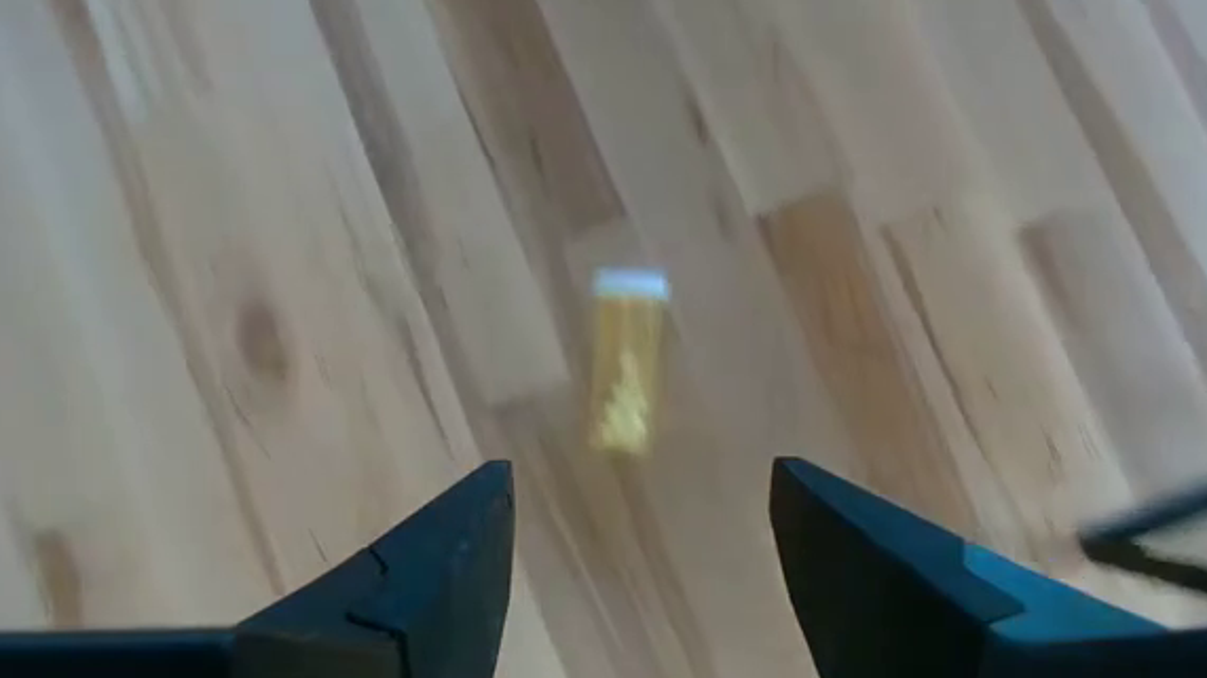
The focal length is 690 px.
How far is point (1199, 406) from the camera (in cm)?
25.9
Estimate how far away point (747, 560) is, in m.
0.257
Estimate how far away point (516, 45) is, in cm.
27.6
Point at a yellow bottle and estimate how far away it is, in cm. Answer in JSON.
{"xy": [628, 290], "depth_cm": 26.6}
